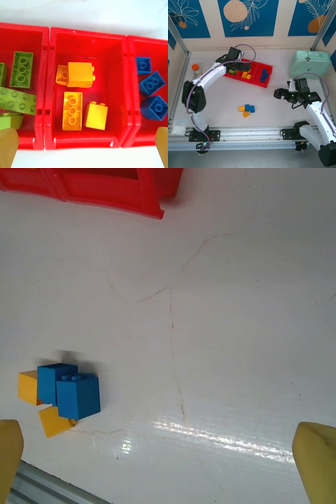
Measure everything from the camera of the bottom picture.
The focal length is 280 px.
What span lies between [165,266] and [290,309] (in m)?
0.111

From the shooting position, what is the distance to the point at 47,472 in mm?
352

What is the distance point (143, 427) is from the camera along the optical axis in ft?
0.875

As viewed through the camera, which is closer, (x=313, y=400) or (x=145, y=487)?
(x=313, y=400)

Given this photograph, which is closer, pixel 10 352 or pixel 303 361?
pixel 303 361

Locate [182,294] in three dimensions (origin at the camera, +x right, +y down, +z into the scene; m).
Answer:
(0.013, -0.036, 0.239)

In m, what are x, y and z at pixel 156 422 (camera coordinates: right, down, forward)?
(-0.011, 0.082, 0.259)

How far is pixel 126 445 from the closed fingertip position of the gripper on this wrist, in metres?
0.205

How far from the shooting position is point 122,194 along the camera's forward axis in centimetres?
22.5

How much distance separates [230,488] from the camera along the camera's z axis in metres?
0.224

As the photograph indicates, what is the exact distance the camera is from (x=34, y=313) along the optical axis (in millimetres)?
352

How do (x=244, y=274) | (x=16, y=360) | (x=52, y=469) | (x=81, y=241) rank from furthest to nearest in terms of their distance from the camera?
(x=16, y=360) → (x=52, y=469) → (x=81, y=241) → (x=244, y=274)

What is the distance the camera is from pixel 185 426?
0.798ft

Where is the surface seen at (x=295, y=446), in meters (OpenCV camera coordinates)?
(0.044, 0.038, 0.096)

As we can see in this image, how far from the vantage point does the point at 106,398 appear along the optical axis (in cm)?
29.0

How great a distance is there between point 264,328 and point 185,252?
9.1 centimetres

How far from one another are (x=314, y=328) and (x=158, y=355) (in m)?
0.129

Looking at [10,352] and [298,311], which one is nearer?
[298,311]

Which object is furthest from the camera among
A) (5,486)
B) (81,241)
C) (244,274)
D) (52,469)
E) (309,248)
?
(52,469)

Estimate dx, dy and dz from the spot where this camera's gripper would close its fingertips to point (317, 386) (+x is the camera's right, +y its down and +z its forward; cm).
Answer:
(10.5, 0.1, 9.7)

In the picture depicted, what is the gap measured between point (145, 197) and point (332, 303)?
15.3 cm

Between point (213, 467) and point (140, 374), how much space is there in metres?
0.103

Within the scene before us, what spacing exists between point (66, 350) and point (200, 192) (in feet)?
0.725

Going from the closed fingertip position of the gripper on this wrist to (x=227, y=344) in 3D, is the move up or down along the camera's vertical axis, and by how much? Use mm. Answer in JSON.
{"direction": "up", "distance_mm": 27}

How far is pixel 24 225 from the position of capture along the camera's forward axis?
0.356 m

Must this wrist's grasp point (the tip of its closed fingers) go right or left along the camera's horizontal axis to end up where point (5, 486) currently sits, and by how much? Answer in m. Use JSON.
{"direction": "left", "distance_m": 0.048}

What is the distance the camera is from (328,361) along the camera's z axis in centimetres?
18.7
